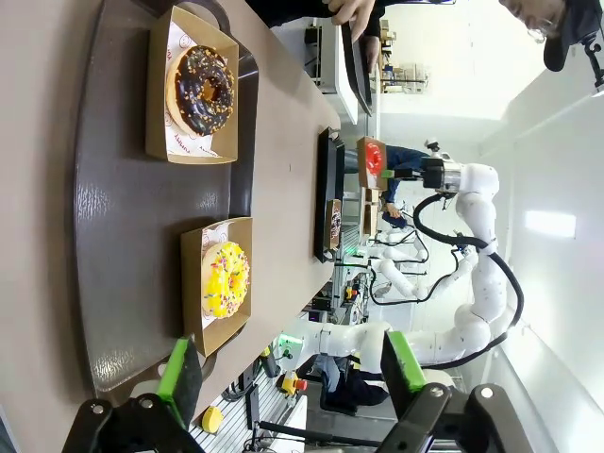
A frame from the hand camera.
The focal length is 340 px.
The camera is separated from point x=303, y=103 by 0.754 m.
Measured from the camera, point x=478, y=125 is 3.766 m away.
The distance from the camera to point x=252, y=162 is 0.451 m.
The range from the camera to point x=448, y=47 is 3.727 m.
